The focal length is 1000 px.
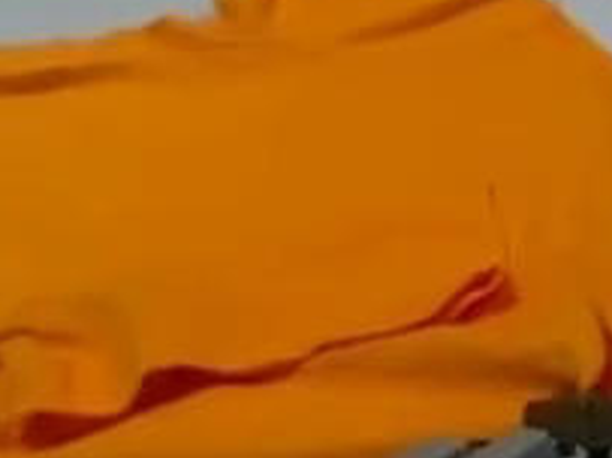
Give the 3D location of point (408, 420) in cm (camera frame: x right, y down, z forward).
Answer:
(2.9, 5.2, 27.8)

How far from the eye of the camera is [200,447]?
0.911ft

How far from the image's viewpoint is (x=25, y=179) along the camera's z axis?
443mm

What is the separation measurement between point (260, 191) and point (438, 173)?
0.225ft

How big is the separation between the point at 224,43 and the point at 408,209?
19.2 cm

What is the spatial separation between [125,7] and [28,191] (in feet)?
0.631

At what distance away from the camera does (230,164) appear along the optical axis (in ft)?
1.354

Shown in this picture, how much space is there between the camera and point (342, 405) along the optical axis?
276 millimetres

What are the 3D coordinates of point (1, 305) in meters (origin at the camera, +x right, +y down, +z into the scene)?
(-0.098, 0.025, 0.368)

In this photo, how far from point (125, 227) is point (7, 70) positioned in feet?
0.575

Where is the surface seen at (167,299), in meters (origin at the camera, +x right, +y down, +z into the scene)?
(-0.042, 0.023, 0.342)

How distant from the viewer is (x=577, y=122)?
366 millimetres

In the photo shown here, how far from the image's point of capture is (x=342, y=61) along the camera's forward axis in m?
0.466

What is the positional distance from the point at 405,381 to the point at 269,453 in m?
0.040

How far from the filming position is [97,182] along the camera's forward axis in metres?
0.428

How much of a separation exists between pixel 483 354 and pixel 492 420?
0.018m

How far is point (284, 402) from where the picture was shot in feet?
0.930

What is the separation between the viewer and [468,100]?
40.4 cm
